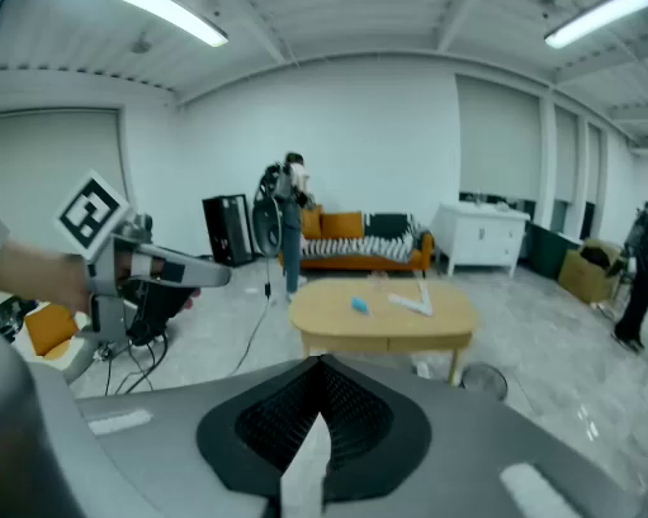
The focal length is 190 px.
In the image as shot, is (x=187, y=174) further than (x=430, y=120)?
Yes

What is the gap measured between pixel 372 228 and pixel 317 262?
0.888 meters

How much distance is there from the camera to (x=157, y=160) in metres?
2.137

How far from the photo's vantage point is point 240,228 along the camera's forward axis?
275.7 cm

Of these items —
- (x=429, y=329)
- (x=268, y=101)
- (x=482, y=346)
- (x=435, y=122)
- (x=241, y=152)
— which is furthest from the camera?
(x=241, y=152)

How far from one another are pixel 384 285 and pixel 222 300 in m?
1.699

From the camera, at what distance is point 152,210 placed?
220.7 centimetres

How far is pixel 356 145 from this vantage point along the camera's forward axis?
2228 millimetres

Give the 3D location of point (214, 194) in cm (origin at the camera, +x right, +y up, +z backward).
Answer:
(-175.7, 105.6, -280.0)

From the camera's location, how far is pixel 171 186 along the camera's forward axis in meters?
2.465

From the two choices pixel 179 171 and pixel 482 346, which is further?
pixel 179 171

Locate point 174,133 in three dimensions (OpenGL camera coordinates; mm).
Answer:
(-2366, 2021, -2294)

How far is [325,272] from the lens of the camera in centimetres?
241.7

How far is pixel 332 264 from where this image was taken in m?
2.121

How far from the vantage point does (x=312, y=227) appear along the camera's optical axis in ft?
7.992

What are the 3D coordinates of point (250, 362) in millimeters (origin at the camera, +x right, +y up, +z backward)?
(-499, -705, -1161)

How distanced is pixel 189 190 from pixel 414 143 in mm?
3537

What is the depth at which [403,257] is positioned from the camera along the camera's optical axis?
1921 millimetres

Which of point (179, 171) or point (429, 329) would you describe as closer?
point (429, 329)

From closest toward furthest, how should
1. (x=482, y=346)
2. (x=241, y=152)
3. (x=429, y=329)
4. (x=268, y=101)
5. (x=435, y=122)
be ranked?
(x=429, y=329), (x=482, y=346), (x=435, y=122), (x=268, y=101), (x=241, y=152)

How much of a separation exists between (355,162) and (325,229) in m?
0.953

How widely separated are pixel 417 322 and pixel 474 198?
2546 millimetres

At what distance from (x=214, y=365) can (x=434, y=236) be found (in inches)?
111.61
